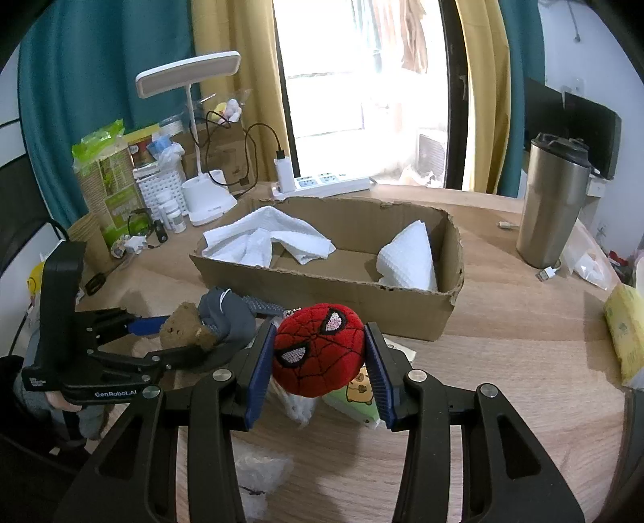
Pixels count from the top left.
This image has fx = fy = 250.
[request] Where in the image can you see the white desk lamp?
[reply] column 201, row 193
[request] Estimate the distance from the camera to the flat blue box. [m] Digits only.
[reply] flat blue box not found
[request] Where in the image do you see the small cartoon-printed pack, and how far from the camera (in m)?
[reply] column 354, row 390, 0.152 meters
[request] Guess how far the open cardboard box @ column 322, row 290 is from the lens. [m] Digits only.
[reply] 0.191
[request] please estimate depth for the red Spider-Man plush ball
[m] Digits only.
[reply] 0.103
